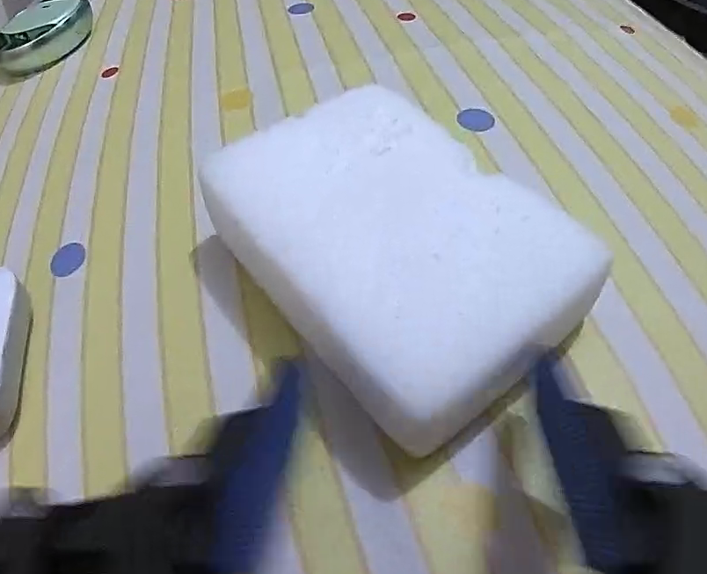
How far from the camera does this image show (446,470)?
125mm

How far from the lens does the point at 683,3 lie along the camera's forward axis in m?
0.435

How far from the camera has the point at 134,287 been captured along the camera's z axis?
0.165 m

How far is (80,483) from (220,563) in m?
0.079

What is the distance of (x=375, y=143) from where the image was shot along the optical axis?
0.455 ft

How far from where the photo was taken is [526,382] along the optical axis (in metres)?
0.135

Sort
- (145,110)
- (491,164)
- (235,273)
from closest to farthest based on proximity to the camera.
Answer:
1. (235,273)
2. (491,164)
3. (145,110)

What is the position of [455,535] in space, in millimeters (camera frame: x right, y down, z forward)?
(22, 58, 115)

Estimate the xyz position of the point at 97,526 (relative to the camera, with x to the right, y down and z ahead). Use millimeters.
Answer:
(-42, 39, 74)

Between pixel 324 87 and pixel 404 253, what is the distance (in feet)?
0.418

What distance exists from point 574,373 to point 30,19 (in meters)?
0.339

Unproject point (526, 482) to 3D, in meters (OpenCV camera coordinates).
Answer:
(0.040, 0.048, 0.121)

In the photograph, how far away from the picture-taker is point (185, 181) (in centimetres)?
19.2

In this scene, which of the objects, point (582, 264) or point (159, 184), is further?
point (159, 184)

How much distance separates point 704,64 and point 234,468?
29.5 centimetres

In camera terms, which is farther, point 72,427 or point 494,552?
point 72,427

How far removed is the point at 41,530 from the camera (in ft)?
0.232

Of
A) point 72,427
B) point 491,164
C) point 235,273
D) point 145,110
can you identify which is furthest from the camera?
point 145,110

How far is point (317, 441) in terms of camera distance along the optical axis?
0.132 m

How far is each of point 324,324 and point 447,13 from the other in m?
0.214

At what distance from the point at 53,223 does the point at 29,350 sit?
56 millimetres

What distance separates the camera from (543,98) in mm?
209
